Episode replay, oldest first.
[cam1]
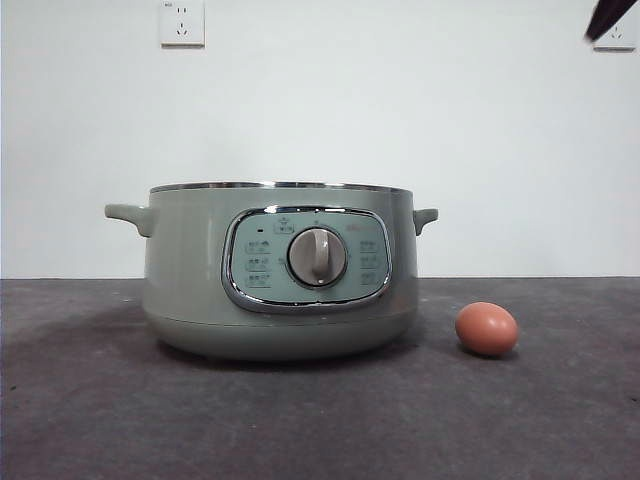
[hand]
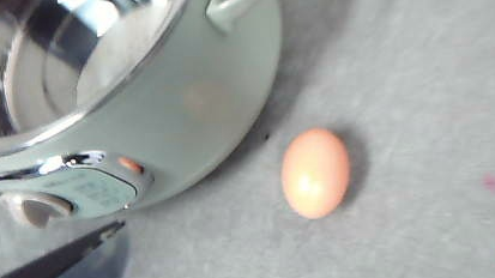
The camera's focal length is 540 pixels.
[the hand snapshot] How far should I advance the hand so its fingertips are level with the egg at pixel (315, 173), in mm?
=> 185 millimetres
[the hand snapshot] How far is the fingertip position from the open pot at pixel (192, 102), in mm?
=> 199 millimetres
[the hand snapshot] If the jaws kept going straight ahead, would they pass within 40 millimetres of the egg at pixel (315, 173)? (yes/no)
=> no
